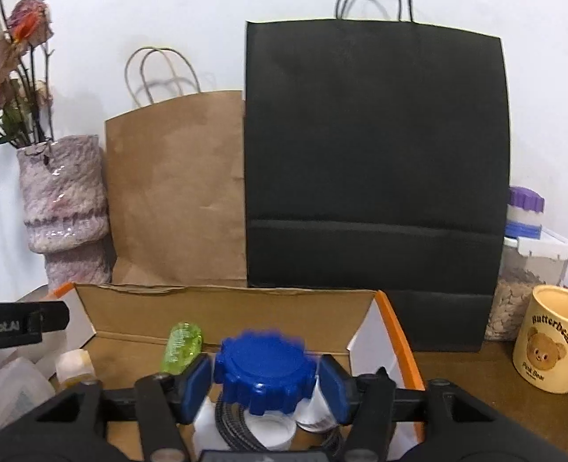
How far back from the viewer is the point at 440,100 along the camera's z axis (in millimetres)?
257

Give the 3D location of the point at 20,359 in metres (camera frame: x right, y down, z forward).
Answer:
(-0.195, 0.086, 0.170)

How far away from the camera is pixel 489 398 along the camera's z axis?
0.221m

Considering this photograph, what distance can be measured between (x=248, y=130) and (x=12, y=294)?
2.268 feet

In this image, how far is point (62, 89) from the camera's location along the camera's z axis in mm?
424

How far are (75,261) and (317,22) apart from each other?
408 millimetres

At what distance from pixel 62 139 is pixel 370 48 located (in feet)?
1.186

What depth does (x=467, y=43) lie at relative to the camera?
9.34 inches

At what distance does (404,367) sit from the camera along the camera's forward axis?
0.178 metres

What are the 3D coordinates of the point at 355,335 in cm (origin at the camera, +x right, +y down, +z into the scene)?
(6.8, 9.6, 29.3)

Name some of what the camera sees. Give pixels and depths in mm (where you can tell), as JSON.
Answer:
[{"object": "yellow bear mug", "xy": [559, 344]}, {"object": "green bottle", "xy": [181, 346], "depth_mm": 263}, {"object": "black cable", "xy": [234, 419]}, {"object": "clear case", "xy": [6, 395]}, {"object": "blue toothed lid", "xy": [263, 373], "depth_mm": 128}]

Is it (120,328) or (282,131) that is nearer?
(282,131)

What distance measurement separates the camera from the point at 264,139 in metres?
0.295

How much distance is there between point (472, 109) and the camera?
25.1 cm

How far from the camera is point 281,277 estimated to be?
31.7 cm

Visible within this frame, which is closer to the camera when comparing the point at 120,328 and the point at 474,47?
the point at 474,47

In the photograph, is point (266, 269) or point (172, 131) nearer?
point (266, 269)

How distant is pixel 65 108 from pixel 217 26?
28.2 cm
